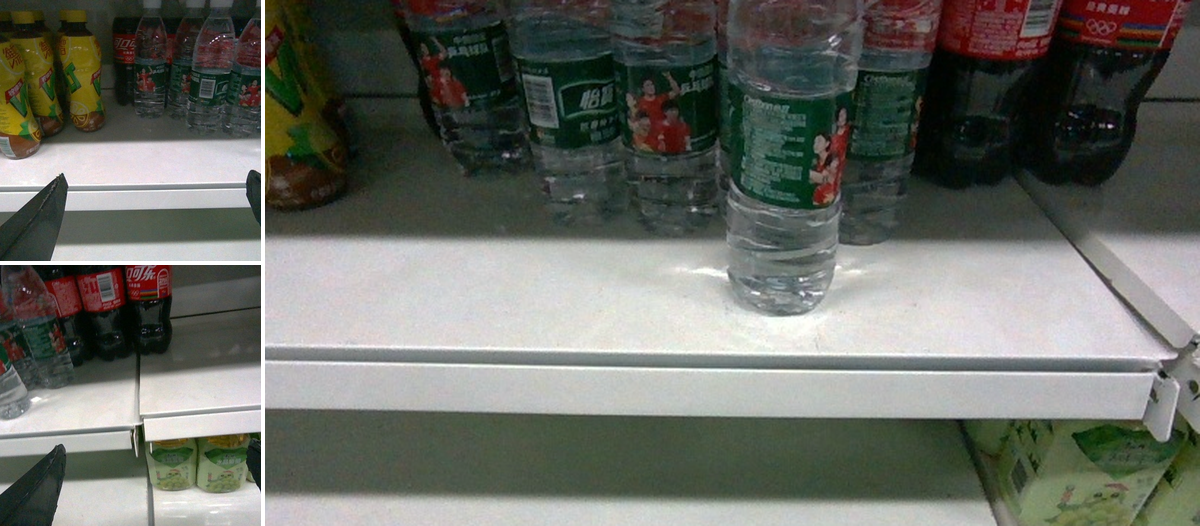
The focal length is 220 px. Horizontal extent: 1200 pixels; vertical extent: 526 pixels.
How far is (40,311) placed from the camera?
332mm

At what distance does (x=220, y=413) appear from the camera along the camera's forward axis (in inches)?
11.22

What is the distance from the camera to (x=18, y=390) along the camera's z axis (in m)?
0.341

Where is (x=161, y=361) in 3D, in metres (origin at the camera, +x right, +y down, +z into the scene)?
(0.058, -0.062, 0.407)

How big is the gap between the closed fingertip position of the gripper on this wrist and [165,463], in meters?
0.344

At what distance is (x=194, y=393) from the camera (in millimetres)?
317

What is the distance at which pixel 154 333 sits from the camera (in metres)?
0.413

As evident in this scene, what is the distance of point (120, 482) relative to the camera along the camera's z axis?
506 millimetres

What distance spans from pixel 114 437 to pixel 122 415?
0.109ft

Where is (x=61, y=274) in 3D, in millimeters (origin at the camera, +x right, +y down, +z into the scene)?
(-116, -202, 368)

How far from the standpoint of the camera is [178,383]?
34.4 centimetres

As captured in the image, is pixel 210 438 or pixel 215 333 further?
pixel 215 333

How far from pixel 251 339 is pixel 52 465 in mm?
474

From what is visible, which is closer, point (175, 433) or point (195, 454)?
point (175, 433)

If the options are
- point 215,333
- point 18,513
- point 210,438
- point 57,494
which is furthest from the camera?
point 215,333

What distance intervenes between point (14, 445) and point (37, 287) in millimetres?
234

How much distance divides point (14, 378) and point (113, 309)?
204 mm

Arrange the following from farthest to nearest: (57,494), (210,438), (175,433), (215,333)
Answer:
(215,333) > (210,438) > (175,433) > (57,494)

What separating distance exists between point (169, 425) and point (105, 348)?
8.52 inches

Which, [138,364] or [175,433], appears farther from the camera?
[138,364]

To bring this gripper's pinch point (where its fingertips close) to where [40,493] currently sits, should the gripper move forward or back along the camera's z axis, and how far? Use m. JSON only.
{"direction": "back", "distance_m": 0.025}

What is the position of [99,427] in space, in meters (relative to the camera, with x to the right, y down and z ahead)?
(-0.043, 0.045, 0.302)

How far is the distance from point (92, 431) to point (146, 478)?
0.854 ft

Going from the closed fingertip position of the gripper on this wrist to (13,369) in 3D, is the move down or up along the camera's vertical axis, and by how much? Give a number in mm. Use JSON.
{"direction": "up", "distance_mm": 65}

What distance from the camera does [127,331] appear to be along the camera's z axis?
0.432 metres

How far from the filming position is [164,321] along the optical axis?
0.417 m

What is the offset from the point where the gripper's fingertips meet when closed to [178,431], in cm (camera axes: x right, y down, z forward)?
(5.4, 2.4, 19.1)
